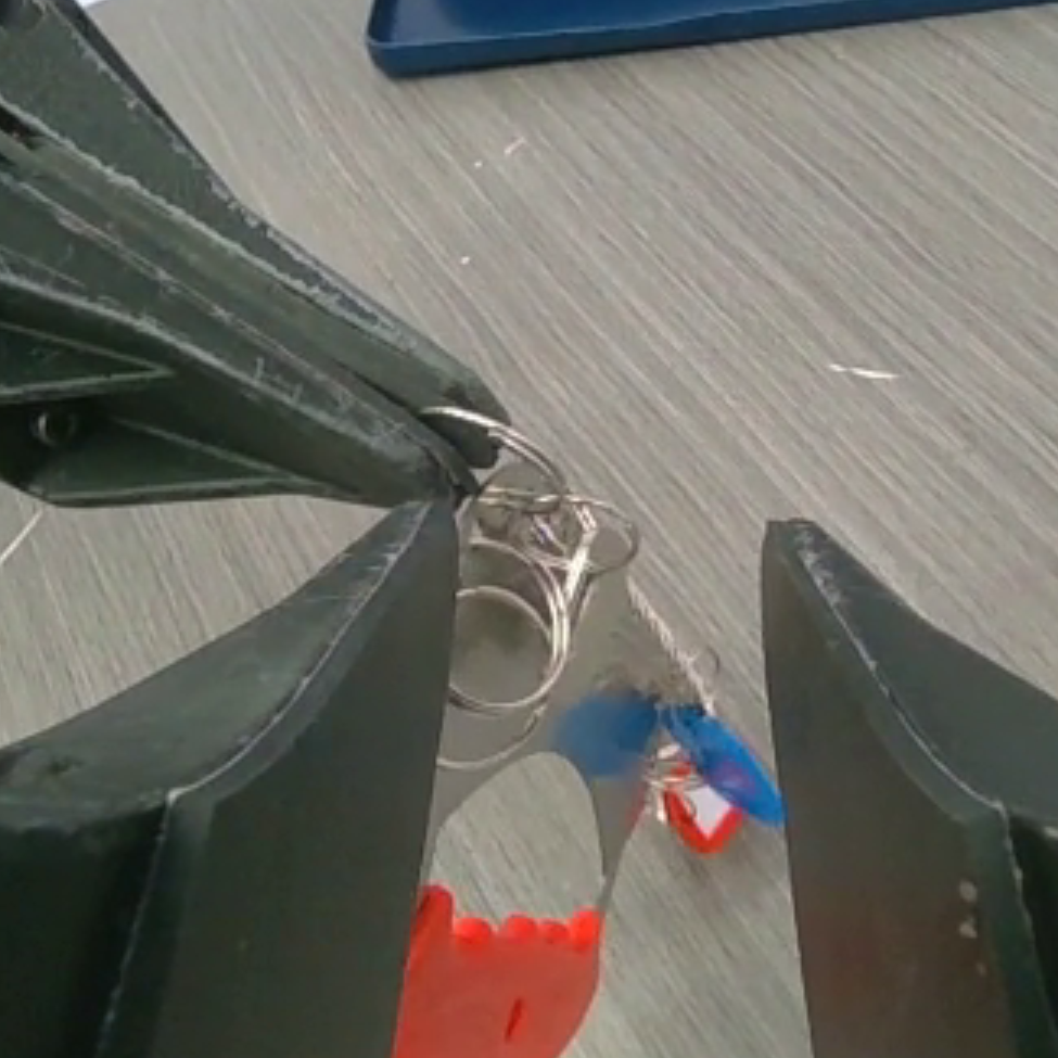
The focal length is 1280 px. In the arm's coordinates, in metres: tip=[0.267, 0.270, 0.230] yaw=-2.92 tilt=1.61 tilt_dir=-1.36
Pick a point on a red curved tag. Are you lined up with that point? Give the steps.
Red curved tag: at (499, 997)
Going straight down, the gripper lands at: (706, 1053)
Gap right in the image ≈ -0.021 m
Gap up in the image ≈ -0.031 m (measured parallel to the ground, though from here the point appears above the landing spot)
Image right, in the arm's axes = (cos(yaw), sin(yaw)) = (cos(-2.92), sin(-2.92)) = (-0.976, -0.220)
Image up, in the arm's axes = (-sin(yaw), cos(yaw)) = (0.220, -0.976)
Move = gap right · image right + gap up · image up = -0.021 · (-0.976, -0.220) + (-0.031) · (0.220, -0.976) = (0.014, 0.035) m
Target = tip + move = (0.267, 0.270) + (0.014, 0.035) = (0.281, 0.305) m
Length of the move = √(0.014² + 0.035²) = 0.038 m
Lined up (within 0.02 m)? 0.038 ≥ 0.02, so no
